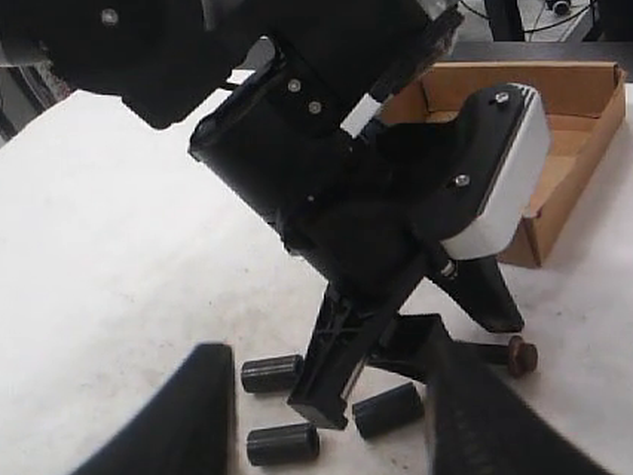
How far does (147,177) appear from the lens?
0.662m

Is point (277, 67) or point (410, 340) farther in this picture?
point (410, 340)

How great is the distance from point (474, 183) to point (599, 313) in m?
0.166

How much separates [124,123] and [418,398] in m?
0.512

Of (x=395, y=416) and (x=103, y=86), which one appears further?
(x=395, y=416)

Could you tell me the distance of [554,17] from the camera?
6.486 ft

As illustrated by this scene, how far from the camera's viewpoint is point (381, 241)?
0.300 metres

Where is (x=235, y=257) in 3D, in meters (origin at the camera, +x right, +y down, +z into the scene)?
(-0.058, 0.014, 0.526)

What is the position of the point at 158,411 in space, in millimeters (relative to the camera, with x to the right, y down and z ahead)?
(-20, 22, 94)

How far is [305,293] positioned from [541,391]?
6.60 inches

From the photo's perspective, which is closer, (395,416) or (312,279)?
(395,416)

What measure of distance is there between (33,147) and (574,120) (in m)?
0.575

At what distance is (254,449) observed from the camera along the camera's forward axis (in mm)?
378

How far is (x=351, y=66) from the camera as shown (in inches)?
10.52

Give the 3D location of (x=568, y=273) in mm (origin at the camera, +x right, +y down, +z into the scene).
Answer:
(140, 20, 406)

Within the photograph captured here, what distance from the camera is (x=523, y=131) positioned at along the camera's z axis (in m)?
0.259

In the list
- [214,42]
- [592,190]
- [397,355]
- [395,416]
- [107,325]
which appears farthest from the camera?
[107,325]

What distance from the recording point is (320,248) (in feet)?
0.986

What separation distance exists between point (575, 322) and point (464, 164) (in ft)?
0.525

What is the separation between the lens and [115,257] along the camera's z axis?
58.5 cm

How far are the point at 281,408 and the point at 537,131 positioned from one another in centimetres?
22.1

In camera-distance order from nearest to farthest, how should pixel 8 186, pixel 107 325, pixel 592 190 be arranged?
pixel 592 190, pixel 107 325, pixel 8 186

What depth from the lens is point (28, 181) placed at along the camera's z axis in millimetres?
742
